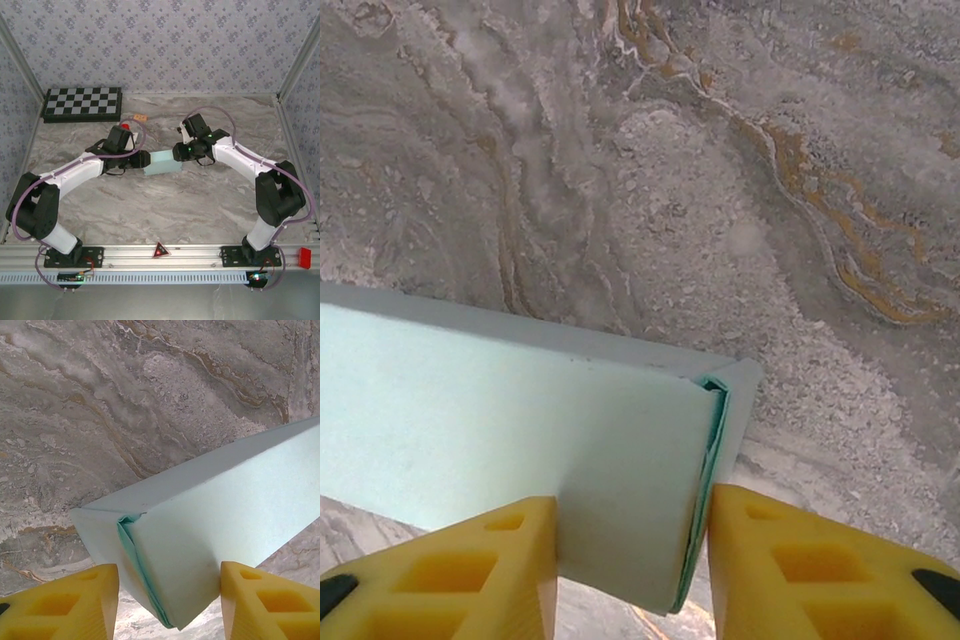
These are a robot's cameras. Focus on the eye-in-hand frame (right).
Wrist-cam up/down from the gripper's centerline toward the box at <440, 414> = up
end effector to the box at <440, 414> axial (cm) = 1.5
the box at <440, 414> side-to-side offset from the jaws (cm; positive means right) = -3.8
